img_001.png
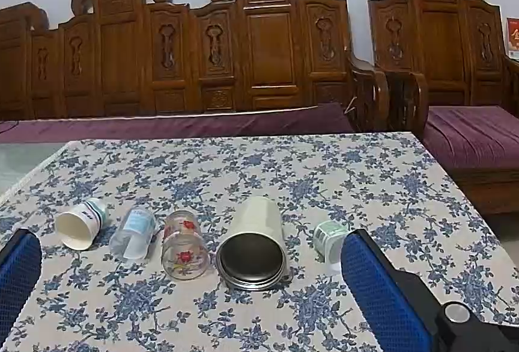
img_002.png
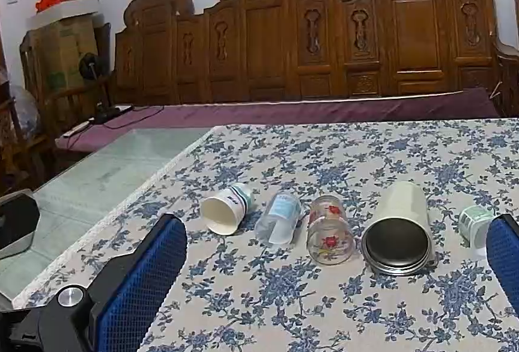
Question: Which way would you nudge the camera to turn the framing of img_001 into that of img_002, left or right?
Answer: Left.

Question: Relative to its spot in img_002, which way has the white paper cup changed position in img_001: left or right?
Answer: Left.

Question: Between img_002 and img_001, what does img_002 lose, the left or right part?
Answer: Right.

